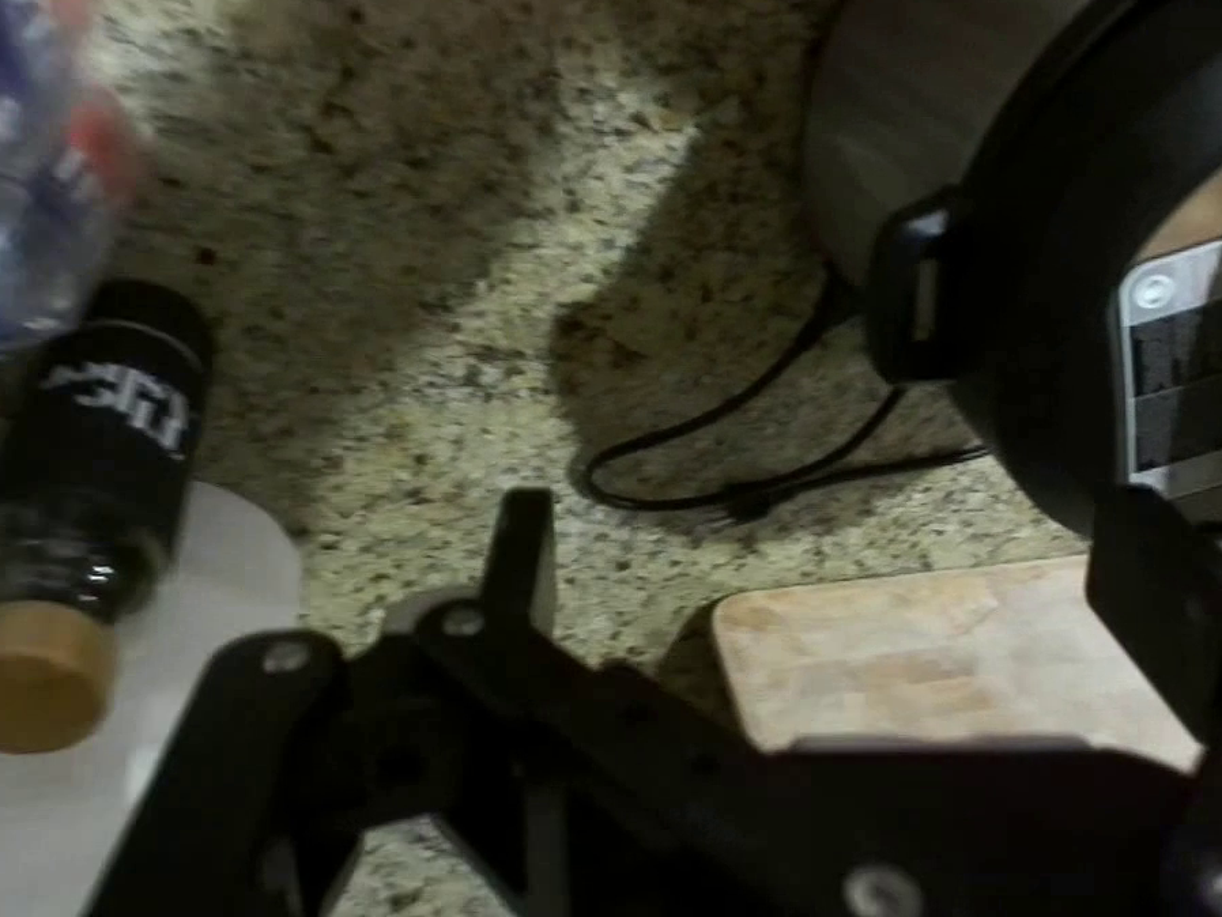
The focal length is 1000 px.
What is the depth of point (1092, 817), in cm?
8.8
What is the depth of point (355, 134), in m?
0.44
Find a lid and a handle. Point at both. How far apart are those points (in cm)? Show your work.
Lid: at (22, 676), depth ≈ 31.1 cm
Handle: at (912, 357), depth ≈ 35.2 cm
Gap across the image ≈ 30.6 cm
Depth gap = 35.2 - 31.1 = 4.1 cm
Total distance = sqrt(gap across the image^2 + depth gap^2) = sqrt(30.6^2 + 4.1^2) = 30.9 cm
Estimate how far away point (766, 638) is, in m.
0.62
